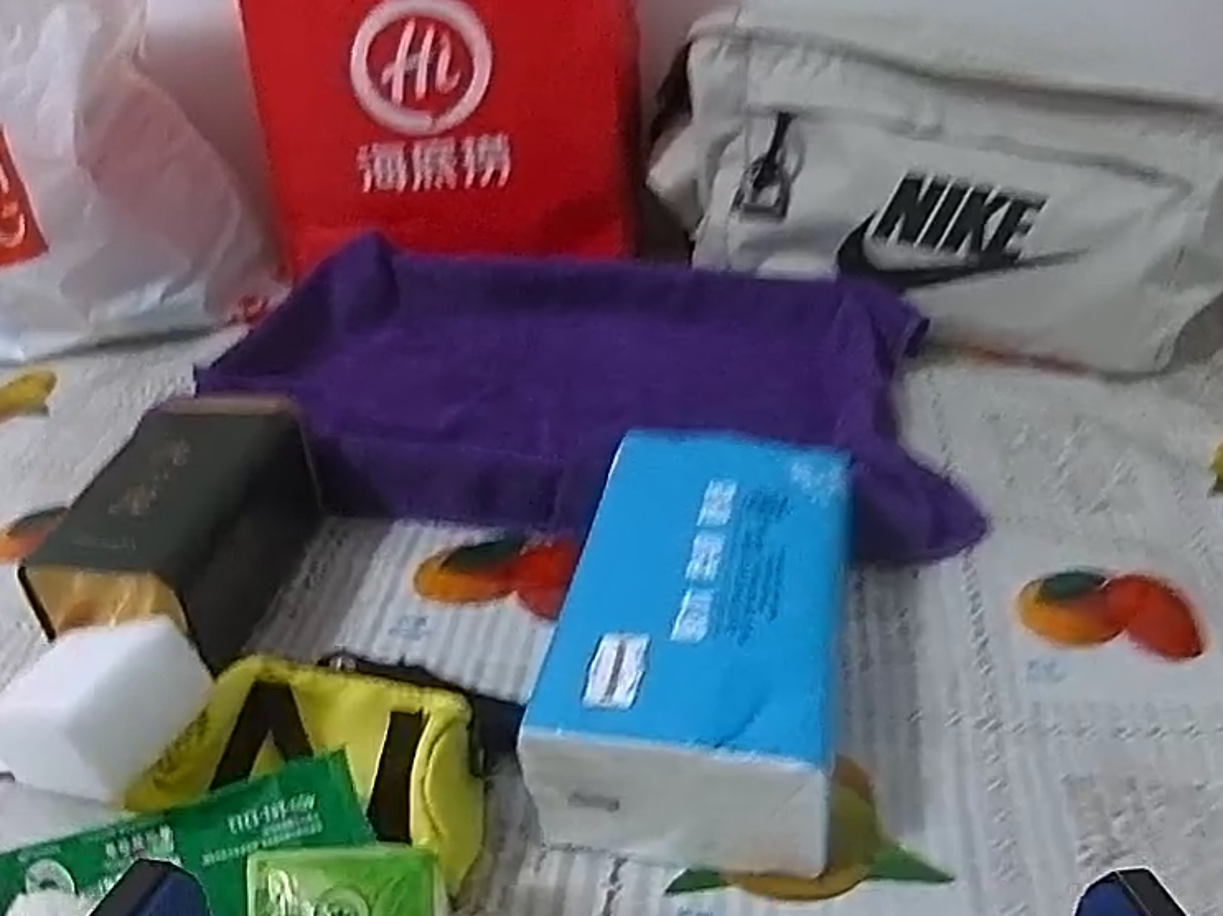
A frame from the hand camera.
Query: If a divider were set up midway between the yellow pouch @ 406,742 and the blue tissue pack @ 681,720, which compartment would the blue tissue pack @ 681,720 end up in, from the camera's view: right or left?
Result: right
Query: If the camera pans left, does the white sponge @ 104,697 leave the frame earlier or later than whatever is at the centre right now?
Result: later
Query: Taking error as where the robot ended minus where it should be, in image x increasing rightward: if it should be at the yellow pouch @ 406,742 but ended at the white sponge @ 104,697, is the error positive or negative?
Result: negative
